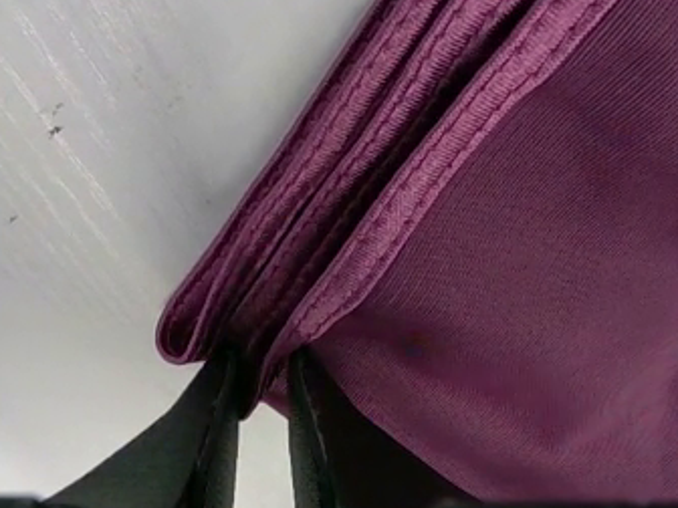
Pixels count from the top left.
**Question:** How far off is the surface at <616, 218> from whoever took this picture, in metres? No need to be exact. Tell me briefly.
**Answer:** In this image, the depth of the surface at <616, 218> is roughly 0.13 metres.

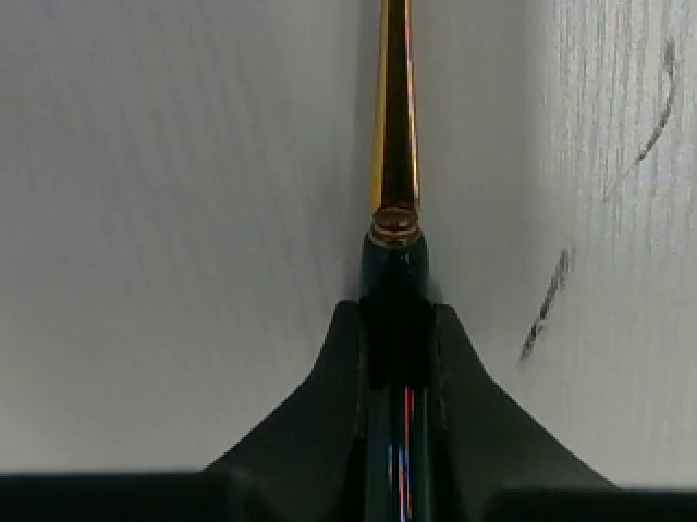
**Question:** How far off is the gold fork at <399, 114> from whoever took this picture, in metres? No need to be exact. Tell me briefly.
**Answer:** In this image, the depth of the gold fork at <399, 114> is roughly 0.12 metres.

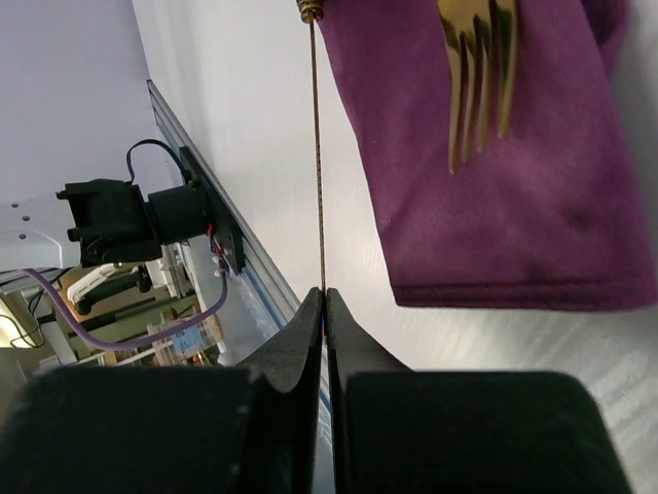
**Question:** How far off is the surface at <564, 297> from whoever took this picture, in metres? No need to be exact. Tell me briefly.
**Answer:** In this image, the depth of the surface at <564, 297> is roughly 0.09 metres.

